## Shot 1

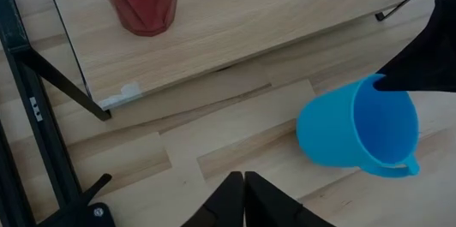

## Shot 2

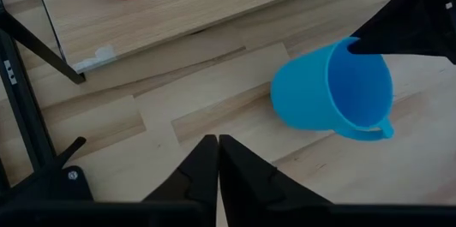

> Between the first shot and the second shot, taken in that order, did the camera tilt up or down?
down
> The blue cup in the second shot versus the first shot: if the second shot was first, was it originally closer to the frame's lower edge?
no
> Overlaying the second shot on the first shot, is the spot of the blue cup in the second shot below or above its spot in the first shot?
above
